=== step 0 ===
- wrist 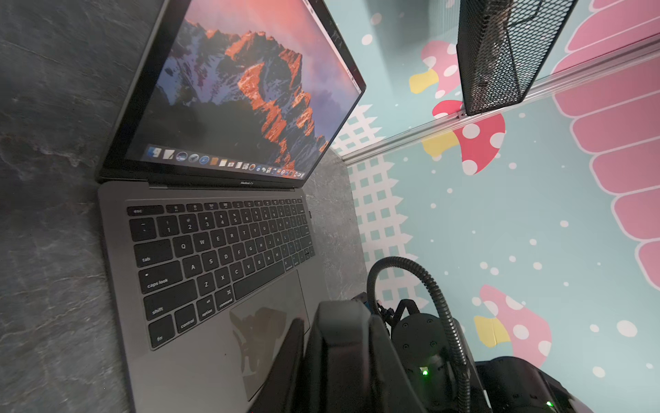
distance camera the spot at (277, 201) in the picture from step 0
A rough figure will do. 14 inches.
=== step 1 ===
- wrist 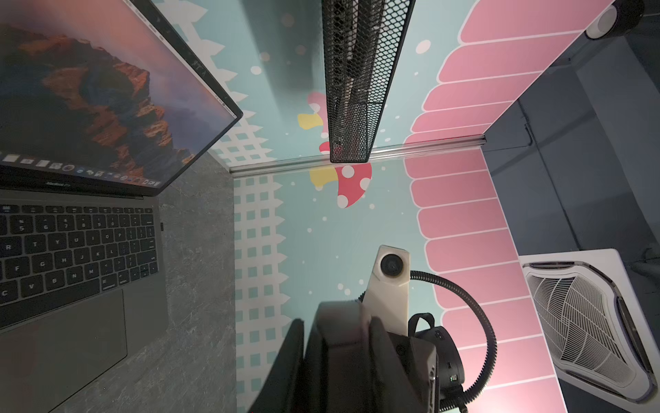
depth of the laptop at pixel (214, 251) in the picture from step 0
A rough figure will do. 9 inches.
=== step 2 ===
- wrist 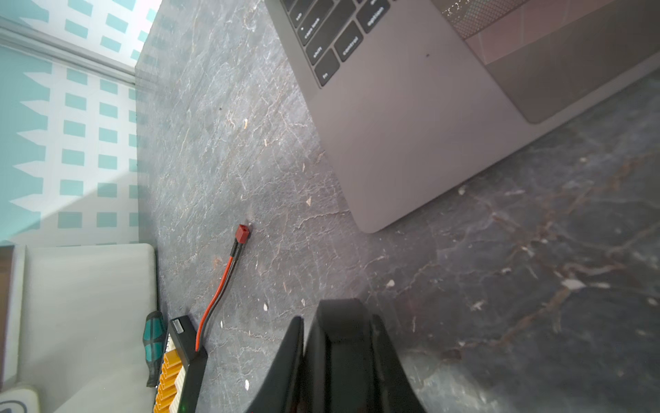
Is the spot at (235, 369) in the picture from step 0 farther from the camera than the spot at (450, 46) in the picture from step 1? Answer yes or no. No.
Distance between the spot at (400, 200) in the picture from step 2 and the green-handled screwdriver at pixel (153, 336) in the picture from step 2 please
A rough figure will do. 14 inches.
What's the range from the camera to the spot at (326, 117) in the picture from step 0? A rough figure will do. 14 inches.
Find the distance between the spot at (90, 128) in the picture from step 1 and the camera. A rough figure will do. 9 inches.
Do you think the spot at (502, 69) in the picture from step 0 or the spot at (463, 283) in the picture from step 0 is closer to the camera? The spot at (502, 69) in the picture from step 0.
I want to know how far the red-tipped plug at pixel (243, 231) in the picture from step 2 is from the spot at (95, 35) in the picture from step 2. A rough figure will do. 24 inches.
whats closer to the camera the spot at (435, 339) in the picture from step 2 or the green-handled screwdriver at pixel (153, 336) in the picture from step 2 The spot at (435, 339) in the picture from step 2.
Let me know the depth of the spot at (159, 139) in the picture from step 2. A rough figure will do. 15 inches.
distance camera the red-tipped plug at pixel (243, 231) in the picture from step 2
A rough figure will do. 8 inches.
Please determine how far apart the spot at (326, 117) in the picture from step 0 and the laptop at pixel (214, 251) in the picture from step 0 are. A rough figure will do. 9 inches.
